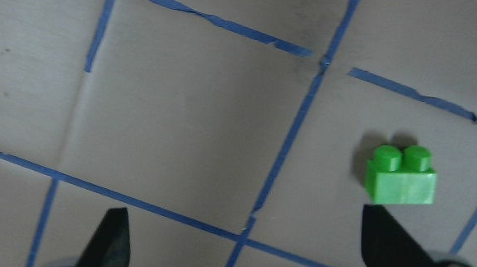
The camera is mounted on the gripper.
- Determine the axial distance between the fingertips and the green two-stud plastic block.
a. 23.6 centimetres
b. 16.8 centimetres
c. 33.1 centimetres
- a
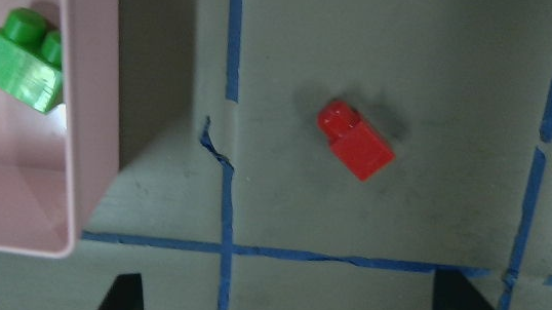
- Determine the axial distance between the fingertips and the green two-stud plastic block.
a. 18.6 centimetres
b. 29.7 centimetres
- a
